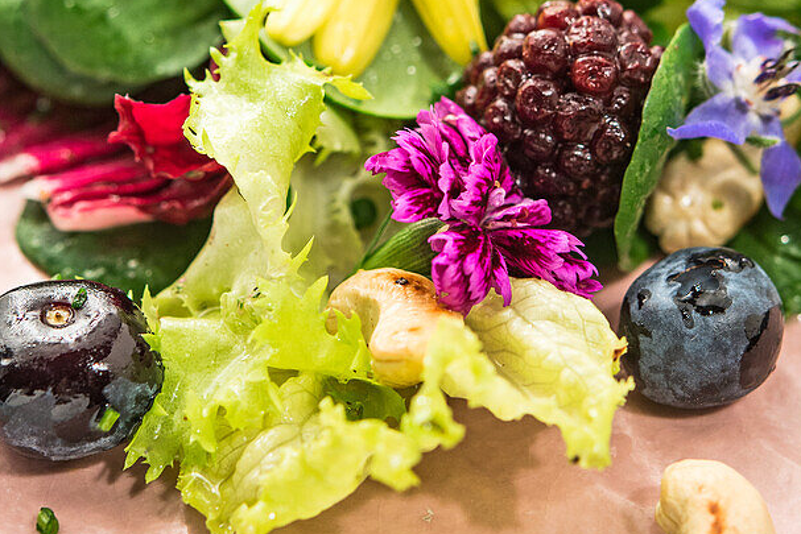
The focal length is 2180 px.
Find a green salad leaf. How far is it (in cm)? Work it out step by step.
Location: (305, 364)
Endpoints: (188, 133), (597, 464)
Apparent span = √((597 - 188)² + (464 - 133)²) = 526 px
Physical span ≈ 4.9 cm
Distance = focal length × physical span / apparent span = 2180 × 4.9 / 526 = 20.3 cm
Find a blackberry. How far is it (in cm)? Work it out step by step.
Location: (568, 104)
Endpoints: (565, 230), (568, 0)
Apparent span = √((568 - 565)² + (230 - 0)²) = 230 px
Physical span ≈ 2.2 cm
Distance = focal length × physical span / apparent span = 2180 × 2.2 / 230 = 20.9 cm
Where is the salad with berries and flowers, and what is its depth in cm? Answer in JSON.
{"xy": [372, 17], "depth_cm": 22.4}
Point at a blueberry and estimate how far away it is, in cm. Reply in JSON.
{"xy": [61, 369], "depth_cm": 19.9}
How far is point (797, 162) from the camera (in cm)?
22.0
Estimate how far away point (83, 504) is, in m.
0.204
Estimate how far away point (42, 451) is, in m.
0.202
